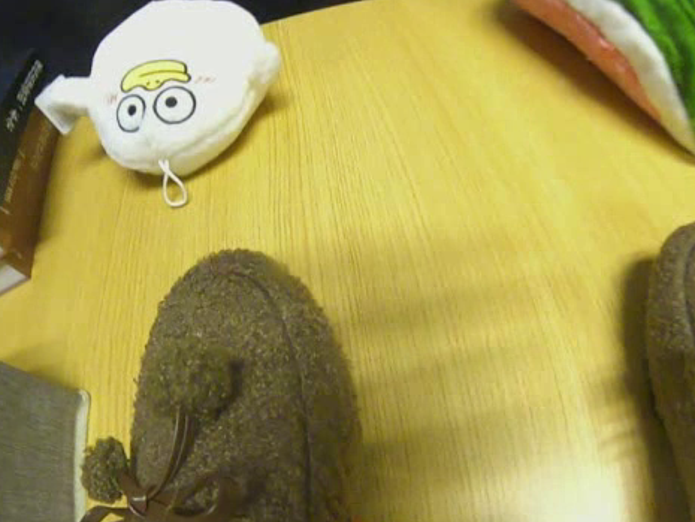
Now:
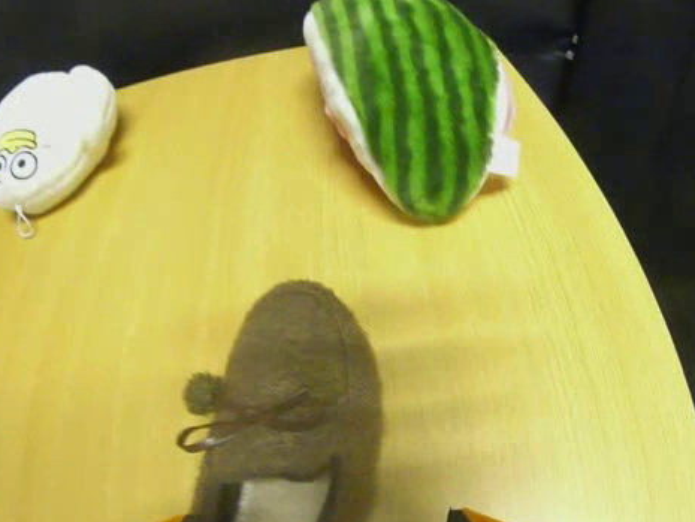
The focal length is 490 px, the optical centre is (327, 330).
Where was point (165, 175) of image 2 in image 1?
[366, 117]
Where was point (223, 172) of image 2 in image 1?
[453, 110]
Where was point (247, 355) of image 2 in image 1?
out of view
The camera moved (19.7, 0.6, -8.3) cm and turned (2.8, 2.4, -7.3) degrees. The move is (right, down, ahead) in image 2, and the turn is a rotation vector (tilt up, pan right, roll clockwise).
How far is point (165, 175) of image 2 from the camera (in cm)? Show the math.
Match in image 1: (366, 117)
Lens distortion: too large to triangulate
Estimated depth ~ 43.8 cm
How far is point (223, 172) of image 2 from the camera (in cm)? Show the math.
Match in image 1: (453, 110)
Lens distortion: too large to triangulate
Estimated depth ~ 41.9 cm
